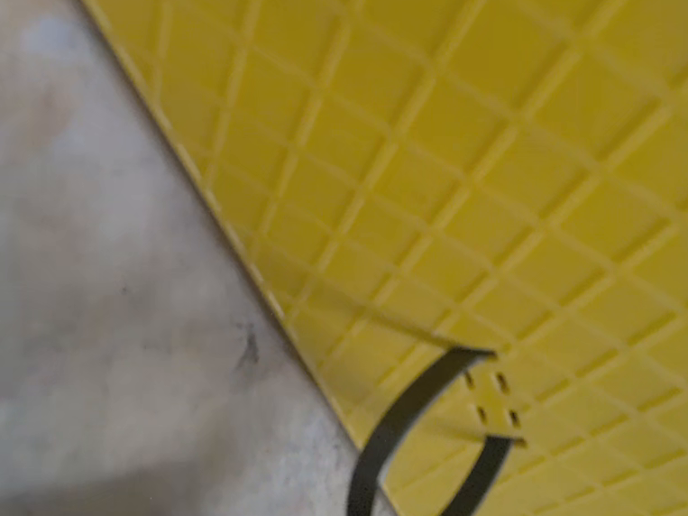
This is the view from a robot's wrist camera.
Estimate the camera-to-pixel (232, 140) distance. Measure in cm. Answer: Approximately 8.1 centimetres.
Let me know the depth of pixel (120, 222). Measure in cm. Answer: Approximately 8.5 centimetres.
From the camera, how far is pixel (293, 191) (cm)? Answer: The depth is 8.4 centimetres.
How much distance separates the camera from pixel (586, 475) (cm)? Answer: Roughly 10.4 centimetres from the viewpoint.
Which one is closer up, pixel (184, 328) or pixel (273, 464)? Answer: Pretty sure it's pixel (184, 328).
